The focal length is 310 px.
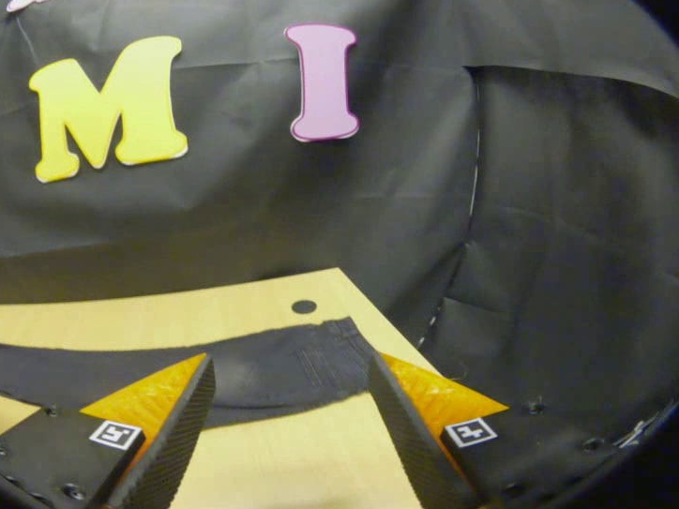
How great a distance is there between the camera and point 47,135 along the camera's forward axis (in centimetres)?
34.3

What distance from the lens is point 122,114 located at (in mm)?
407

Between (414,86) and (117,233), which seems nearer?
(117,233)

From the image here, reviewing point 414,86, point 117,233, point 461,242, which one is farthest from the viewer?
point 461,242

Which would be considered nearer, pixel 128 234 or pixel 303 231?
pixel 128 234

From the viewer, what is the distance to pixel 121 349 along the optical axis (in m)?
0.45

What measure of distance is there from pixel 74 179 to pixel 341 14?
730 mm

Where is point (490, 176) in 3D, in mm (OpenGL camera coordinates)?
(456, 249, -795)

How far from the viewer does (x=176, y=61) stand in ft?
1.32

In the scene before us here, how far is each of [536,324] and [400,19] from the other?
41.13 inches

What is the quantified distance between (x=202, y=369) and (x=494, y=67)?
1.02m

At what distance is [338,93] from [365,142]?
0.15 m

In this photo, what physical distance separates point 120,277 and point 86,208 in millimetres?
208

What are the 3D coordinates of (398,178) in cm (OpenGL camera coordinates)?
(15.9, 22.2, -76.4)

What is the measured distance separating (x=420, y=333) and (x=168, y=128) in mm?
1052

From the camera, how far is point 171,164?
50.0cm

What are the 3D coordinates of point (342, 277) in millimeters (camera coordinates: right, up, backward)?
(10, -69, -782)

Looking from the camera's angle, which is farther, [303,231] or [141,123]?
[303,231]

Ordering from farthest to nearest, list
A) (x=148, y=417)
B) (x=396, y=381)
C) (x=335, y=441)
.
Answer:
1. (x=335, y=441)
2. (x=396, y=381)
3. (x=148, y=417)

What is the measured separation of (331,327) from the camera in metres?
0.56

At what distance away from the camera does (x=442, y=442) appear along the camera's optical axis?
75 millimetres

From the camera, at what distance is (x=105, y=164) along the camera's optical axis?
43.9 cm

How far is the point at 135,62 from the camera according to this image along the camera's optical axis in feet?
1.19
